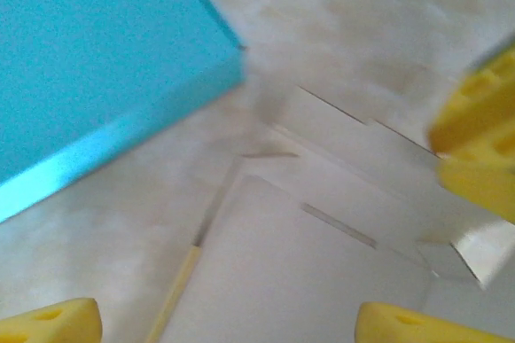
Is a 300 millimetres forward movement of the gripper going to undershoot the teal box at pixel (73,67) with the fingertips?
Answer: No.
Quick check: is the end effector to the left of the teal box at pixel (73,67)?
Answer: No.
